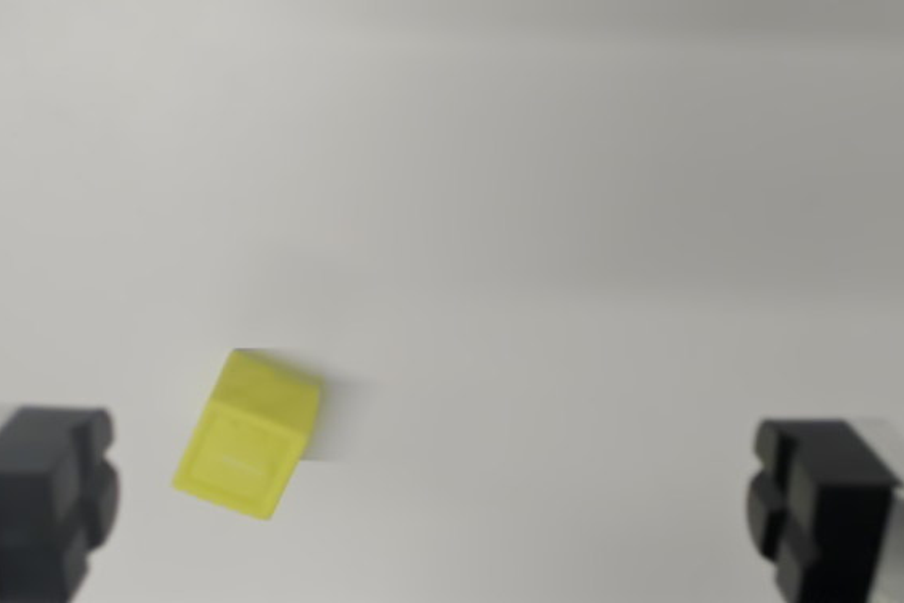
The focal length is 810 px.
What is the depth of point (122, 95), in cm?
41.0
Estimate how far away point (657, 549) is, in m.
0.502
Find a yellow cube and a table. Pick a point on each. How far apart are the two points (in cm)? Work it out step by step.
Yellow cube: pixel (247, 435), depth ≈ 41.2 cm
Table: pixel (443, 72), depth ≈ 41.1 cm
Difference across the image ≈ 20.8 cm
Depth difference = 41.2 − 41.1 = 0.1 cm
Distance = √(difference across the image² + depth difference²) = √(20.8² + 0.1²) = 20.8 cm
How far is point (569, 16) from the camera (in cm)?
40.4
